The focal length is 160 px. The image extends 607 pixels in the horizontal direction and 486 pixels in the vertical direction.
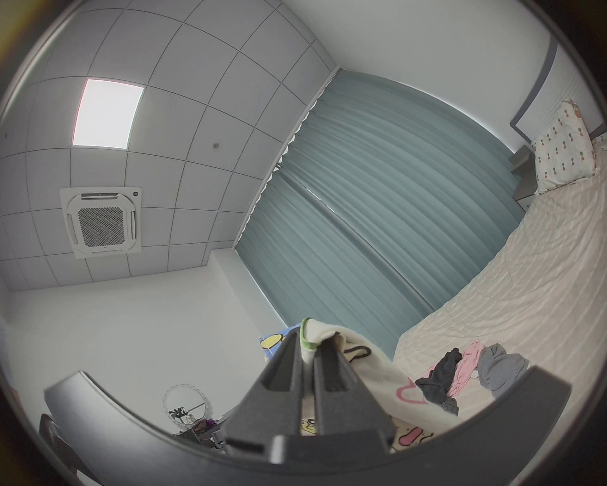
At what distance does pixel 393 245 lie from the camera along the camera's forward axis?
4.765 ft

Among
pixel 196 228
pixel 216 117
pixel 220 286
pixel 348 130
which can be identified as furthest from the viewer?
pixel 220 286

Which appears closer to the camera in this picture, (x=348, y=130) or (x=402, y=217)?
(x=402, y=217)

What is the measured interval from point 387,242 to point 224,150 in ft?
6.581

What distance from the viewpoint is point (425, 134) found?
115.6 centimetres

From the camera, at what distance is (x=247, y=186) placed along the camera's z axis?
218.1 cm

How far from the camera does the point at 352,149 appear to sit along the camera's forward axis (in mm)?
1589

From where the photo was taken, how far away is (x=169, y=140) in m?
1.097

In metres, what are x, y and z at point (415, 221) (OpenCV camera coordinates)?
(1.030, -0.202, 1.321)

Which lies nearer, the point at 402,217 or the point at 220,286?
the point at 402,217

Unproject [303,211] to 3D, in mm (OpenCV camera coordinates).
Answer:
(1, -388, 2001)

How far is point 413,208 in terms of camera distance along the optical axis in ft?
4.337

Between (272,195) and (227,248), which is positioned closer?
(272,195)

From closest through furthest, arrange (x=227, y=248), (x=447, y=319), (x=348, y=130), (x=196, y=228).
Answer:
(x=447, y=319)
(x=348, y=130)
(x=196, y=228)
(x=227, y=248)

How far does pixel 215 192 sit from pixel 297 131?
54.08 inches

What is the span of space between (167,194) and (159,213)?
26.7cm

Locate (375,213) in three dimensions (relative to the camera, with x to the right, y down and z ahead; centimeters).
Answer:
(71.0, -28.9, 152.9)

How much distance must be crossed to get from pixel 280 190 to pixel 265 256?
1.008m

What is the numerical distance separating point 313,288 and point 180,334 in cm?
188.6

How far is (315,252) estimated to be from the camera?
6.398ft

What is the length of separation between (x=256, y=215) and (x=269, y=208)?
1.011ft

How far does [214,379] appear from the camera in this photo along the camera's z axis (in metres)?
1.463

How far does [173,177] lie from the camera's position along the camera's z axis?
137.1 centimetres
